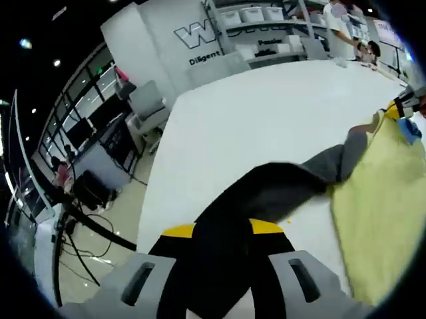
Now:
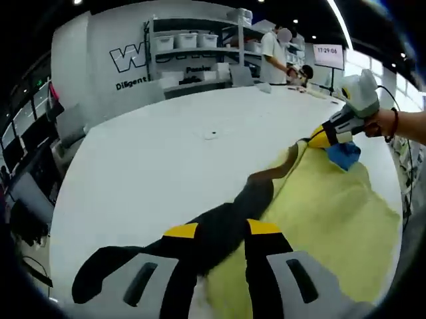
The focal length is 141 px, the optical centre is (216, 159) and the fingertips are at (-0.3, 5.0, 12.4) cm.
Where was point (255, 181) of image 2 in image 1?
[356, 131]
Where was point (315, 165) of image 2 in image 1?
[390, 132]
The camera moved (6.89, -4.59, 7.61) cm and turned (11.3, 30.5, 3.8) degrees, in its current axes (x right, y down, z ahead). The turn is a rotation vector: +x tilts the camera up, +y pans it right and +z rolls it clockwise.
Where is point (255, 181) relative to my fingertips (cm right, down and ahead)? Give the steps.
In image 1: (356, 131)
Lens distortion: too large to triangulate
Depth by eye ≈ 19.0 cm
Right of the camera ≈ 5.5 cm
Down from the camera ≈ 3.1 cm
Offset = (right, down, depth) - fingertips = (5.5, 3.1, 19.0) - (-0.3, 5.0, 12.4) = (5.8, -1.9, 6.6) cm
Between the fingers? no
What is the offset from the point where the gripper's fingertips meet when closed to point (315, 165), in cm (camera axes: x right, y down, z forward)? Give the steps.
In image 1: (390, 132)
Lens distortion: too large to triangulate
Depth by eye ≈ 23.4 cm
Right of the camera ≈ 20.0 cm
Down from the camera ≈ 1.1 cm
Offset = (right, down, depth) - fingertips = (20.0, 1.1, 23.4) - (-0.3, 5.0, 12.4) = (20.3, -3.9, 11.0) cm
Between the fingers? no
